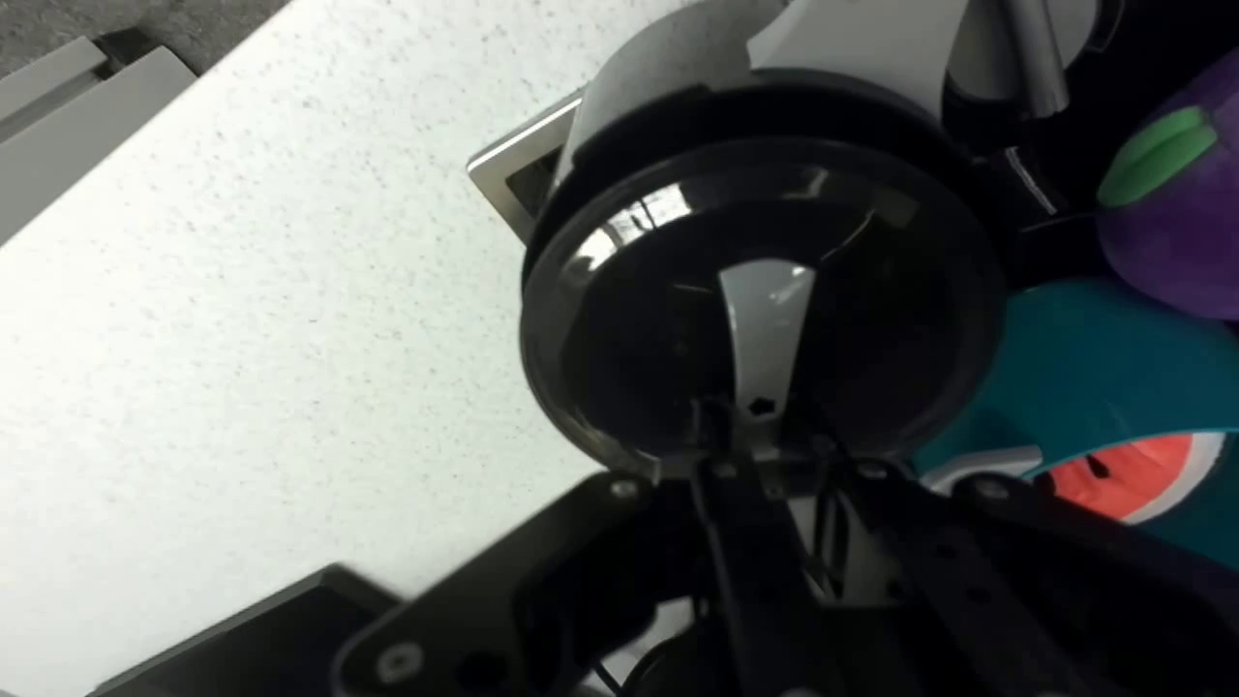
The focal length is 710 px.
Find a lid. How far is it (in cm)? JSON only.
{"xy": [824, 206], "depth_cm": 13.7}
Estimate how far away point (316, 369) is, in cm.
32.4
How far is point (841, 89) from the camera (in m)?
0.13
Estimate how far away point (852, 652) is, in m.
0.09
